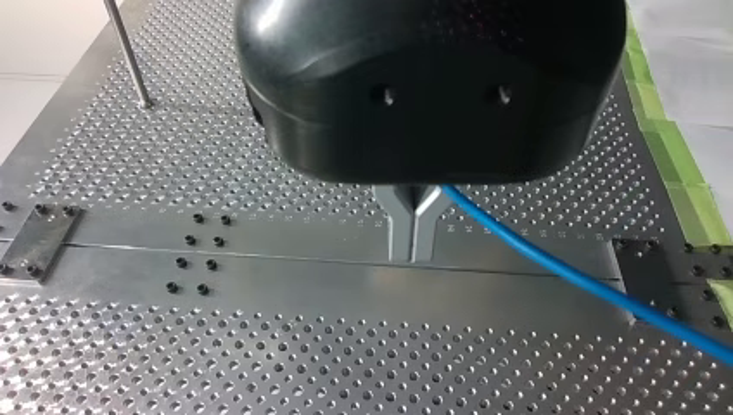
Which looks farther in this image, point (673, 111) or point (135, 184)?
point (673, 111)

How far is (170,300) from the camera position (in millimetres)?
509

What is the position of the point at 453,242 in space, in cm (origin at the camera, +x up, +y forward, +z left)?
(-2.0, 56.1, -8.7)

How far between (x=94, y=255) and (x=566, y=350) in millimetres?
475

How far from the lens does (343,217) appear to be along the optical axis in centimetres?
58.3

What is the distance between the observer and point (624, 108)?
2.356 feet

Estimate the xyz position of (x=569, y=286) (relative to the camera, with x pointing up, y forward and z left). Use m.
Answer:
(-0.062, 0.529, -0.198)

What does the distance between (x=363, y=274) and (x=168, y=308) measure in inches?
7.51

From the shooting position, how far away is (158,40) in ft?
2.639

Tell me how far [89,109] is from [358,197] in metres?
0.388

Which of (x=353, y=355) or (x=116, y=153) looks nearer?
(x=353, y=355)

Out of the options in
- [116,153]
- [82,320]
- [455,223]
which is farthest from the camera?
[116,153]

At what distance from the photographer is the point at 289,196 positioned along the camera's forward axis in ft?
1.970

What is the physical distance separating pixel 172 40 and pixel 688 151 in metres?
0.741

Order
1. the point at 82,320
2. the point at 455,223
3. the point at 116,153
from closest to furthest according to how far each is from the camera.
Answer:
the point at 82,320, the point at 455,223, the point at 116,153

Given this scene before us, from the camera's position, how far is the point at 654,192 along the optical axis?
61.4 cm

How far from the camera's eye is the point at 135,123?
2.225 ft

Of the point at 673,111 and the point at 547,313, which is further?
the point at 673,111

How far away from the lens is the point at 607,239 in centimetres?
56.8

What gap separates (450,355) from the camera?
0.477m

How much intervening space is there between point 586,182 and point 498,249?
158mm

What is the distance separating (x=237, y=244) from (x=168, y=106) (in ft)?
0.872

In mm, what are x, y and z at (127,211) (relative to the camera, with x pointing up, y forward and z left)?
(13, 581, 271)
